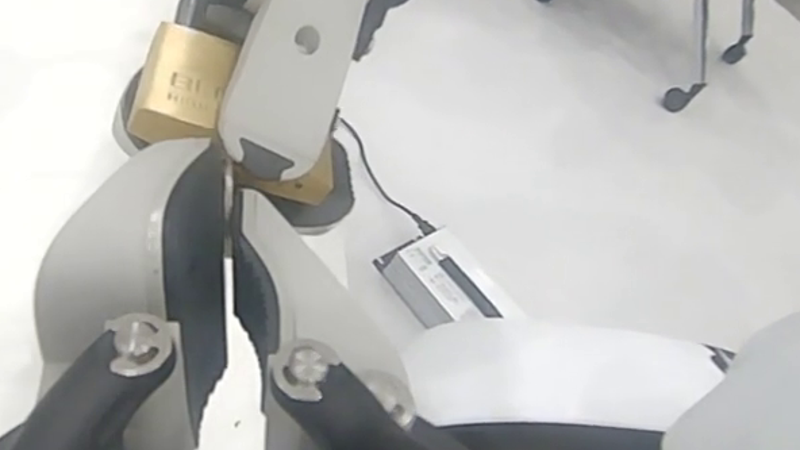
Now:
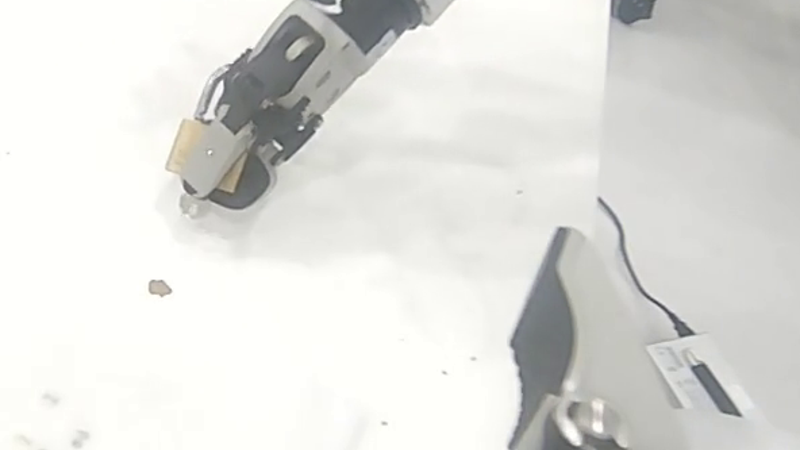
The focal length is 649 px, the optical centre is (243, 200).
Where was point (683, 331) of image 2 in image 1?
[426, 229]
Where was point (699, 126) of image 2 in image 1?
[410, 28]
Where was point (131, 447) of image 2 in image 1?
out of view
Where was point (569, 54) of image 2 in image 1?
hidden
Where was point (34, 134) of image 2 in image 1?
out of view
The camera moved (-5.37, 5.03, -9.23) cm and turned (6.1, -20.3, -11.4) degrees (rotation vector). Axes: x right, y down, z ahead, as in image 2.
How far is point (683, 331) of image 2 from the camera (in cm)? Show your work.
Same point in image 1: (426, 229)
Lens distortion: too large to triangulate
Depth: about 110.6 cm
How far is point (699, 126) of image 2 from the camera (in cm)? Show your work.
Same point in image 1: (410, 28)
Lens distortion: too large to triangulate
Depth: about 153.1 cm
